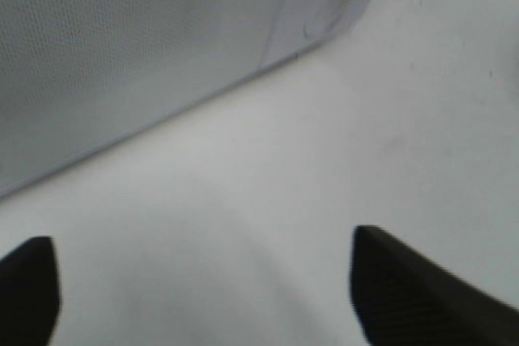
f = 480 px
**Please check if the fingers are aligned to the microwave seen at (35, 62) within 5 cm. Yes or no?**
No

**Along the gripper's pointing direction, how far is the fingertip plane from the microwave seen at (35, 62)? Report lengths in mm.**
About 115 mm.

